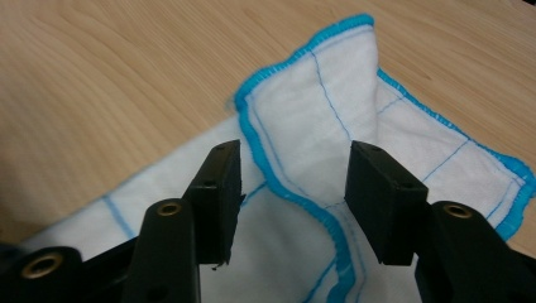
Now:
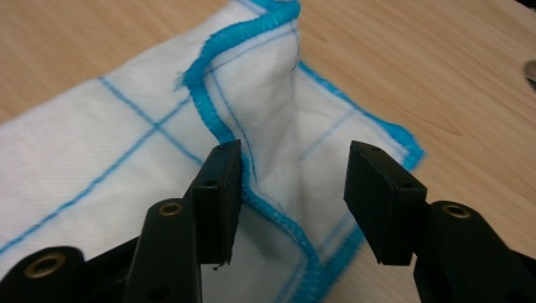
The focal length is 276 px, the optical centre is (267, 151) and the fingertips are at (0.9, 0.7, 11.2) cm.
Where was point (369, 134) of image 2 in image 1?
[485, 163]
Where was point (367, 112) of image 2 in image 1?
[479, 144]
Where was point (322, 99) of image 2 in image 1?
[438, 130]
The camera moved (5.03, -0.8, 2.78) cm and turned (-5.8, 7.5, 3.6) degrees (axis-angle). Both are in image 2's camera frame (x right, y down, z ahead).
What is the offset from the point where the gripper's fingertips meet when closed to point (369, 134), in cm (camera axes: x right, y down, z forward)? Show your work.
Match in image 1: (485, 163)
Lens distortion: small
Without the rotation = (485, 163) rotated by (5.8, -7.5, -3.6) degrees = (432, 124)
Parallax in x = 432 - 369 = 63 px
Pixels from centre = 432 - 267 = 165 px
Depth = (focal length * move right - pixels from centre * move ahead) / parallax = (276 * 5.03 - 165 * 2.78) / 63 = (1388.28 - 458.7) / 63 = 929.58 / 63 = 14.8 cm
Right of the camera = (x - centre x) * depth / focal length = (369 - 267) * 14.8 / 276 = 5.5 cm
Down from the camera = (y - centre y) * depth / focal length = (134 - 151) * 14.8 / 276 = -0.9 cm
Offset = (right, down, depth) - fingertips = (5.5, -0.9, 14.8) - (0.9, 0.7, 11.2) = (4.6, -1.6, 3.6) cm
Would closing now pinch that exact spot? no
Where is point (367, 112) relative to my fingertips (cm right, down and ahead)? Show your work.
Match in image 1: (479, 144)
Lens distortion: small
Without the rotation = (479, 144) rotated by (5.8, -7.5, -3.6) degrees = (427, 106)
Parallax in x = 427 - 367 = 60 px
Pixels from centre = 427 - 267 = 160 px
Depth = (focal length * move right - pixels from centre * move ahead) / parallax = (276 * 5.03 - 160 * 2.78) / 60 = (1388.28 - 444.8) / 60 = 943.48 / 60 = 15.7 cm
Right of the camera = (x - centre x) * depth / focal length = (367 - 267) * 15.7 / 276 = 5.7 cm
Down from the camera = (y - centre y) * depth / focal length = (112 - 151) * 15.7 / 276 = -2.2 cm
Offset = (right, down, depth) - fingertips = (5.7, -2.2, 15.7) - (0.9, 0.7, 11.2) = (4.8, -2.9, 4.5) cm
Would closing now pinch that exact spot? no
